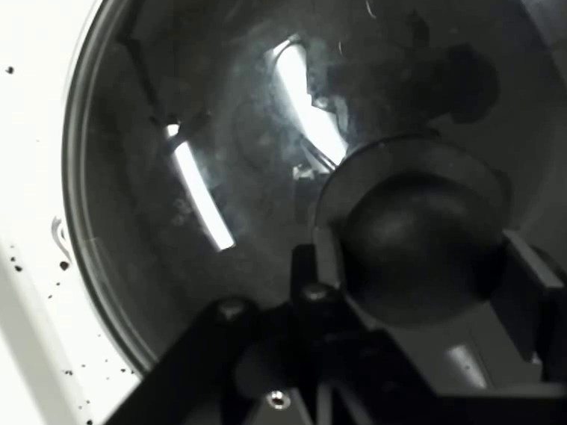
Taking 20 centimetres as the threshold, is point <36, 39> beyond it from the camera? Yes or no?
yes
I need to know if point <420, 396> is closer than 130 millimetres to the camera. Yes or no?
yes
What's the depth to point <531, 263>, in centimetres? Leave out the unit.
14.1
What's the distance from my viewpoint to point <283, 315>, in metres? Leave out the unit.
0.126
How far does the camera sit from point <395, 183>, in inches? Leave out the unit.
6.0
